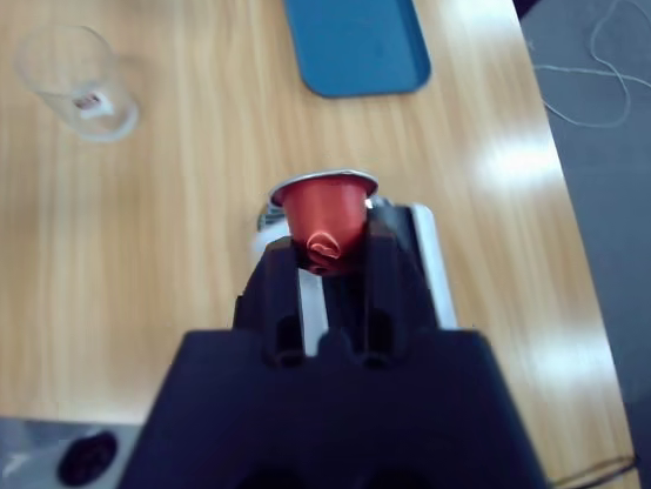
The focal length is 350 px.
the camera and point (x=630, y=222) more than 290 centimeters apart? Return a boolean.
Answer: False
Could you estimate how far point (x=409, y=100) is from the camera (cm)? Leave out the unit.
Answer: 42.7
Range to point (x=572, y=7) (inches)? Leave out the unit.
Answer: 63.4
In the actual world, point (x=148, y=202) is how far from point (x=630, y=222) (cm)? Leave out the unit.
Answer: 178.8
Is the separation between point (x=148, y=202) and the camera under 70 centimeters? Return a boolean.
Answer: True
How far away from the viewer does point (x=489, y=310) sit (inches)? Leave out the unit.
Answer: 15.4
